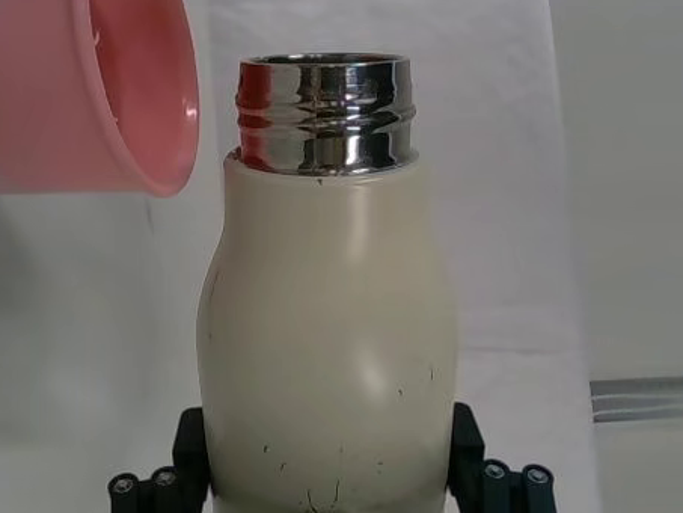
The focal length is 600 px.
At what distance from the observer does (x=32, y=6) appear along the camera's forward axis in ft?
0.34

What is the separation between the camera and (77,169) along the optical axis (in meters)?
0.12

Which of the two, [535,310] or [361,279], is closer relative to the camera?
[361,279]

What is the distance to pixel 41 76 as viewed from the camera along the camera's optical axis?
0.11m

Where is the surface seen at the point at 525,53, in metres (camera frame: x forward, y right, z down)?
(0.540, 0.166, -0.184)

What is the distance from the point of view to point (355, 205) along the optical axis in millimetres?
126

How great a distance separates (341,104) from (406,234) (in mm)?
33

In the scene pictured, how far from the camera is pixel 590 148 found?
782 millimetres

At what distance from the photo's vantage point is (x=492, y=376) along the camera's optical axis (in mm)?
545

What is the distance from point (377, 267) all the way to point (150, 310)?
0.23 metres

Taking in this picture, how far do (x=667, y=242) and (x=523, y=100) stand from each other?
0.36m

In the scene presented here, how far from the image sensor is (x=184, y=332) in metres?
0.38

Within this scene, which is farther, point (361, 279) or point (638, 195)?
point (638, 195)

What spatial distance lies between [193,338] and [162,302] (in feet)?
0.19

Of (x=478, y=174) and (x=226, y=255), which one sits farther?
(x=478, y=174)

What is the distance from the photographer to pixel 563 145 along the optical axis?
0.55 meters

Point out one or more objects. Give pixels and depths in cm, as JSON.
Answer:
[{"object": "thermos", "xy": [327, 331], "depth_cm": 13.2}, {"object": "cup lid", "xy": [44, 59], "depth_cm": 10.6}]

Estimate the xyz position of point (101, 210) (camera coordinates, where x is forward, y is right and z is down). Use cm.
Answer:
(27.8, -11.5, -2.2)
